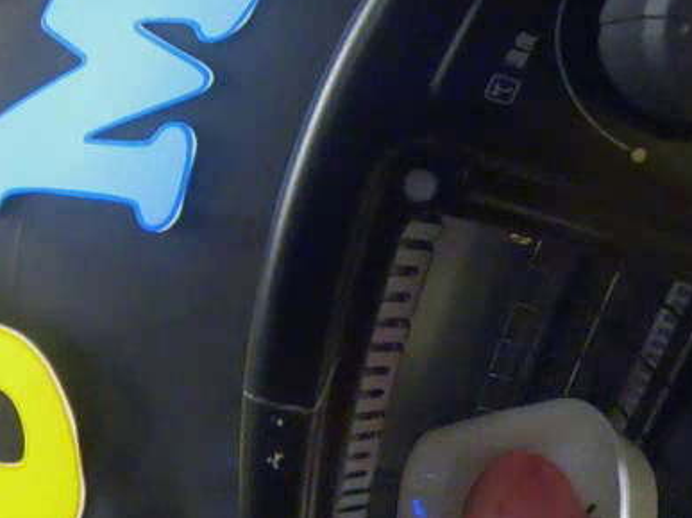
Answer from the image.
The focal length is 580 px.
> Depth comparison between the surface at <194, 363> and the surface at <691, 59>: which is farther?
The surface at <194, 363>.
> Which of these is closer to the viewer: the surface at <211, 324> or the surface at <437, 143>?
The surface at <437, 143>.
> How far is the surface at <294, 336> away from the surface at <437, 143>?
3.9 centimetres.
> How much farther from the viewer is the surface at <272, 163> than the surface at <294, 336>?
46.4 centimetres.
